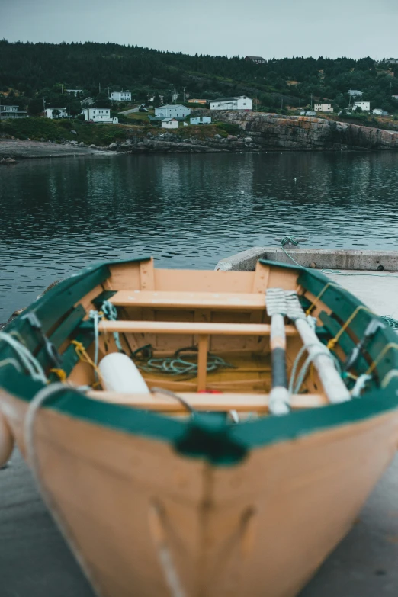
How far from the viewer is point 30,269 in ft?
81.1

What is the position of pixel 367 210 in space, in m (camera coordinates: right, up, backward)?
(14.00, 7.27, -41.62)

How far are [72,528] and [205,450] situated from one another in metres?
1.38

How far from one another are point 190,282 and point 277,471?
4.61 metres

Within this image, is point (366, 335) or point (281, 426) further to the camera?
point (366, 335)

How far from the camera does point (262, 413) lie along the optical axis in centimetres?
424

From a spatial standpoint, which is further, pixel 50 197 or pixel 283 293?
pixel 50 197

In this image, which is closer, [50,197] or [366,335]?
[366,335]

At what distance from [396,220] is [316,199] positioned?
12593 mm

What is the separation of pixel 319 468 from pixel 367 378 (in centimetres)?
159

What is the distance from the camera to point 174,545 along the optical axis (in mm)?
2549

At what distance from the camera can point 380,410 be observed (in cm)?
288

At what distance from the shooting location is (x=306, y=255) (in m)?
13.6

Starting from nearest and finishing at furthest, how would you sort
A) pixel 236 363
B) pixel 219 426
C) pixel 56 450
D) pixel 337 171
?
pixel 219 426, pixel 56 450, pixel 236 363, pixel 337 171

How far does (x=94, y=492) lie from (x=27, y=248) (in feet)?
94.1

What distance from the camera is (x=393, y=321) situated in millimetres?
8648

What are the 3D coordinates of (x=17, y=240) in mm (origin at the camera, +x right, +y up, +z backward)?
(-11378, 3626, -31422)

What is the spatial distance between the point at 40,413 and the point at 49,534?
6.30 ft

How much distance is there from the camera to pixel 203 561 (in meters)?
2.54

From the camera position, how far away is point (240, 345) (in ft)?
21.2

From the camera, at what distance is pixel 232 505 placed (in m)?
2.38

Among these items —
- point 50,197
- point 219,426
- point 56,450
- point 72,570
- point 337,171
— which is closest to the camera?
point 219,426

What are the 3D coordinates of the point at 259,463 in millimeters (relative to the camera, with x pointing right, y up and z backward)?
(281, -762, -2324)
